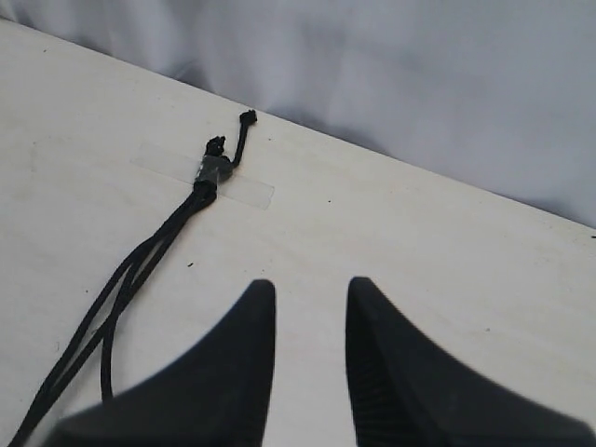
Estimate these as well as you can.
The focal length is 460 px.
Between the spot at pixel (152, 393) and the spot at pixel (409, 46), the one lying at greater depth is the spot at pixel (409, 46).
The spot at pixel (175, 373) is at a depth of 7.2cm.
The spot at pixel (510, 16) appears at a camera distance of 37.0cm.
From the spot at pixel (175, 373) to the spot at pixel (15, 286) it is 35.1cm.
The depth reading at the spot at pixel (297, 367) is 35.3cm.
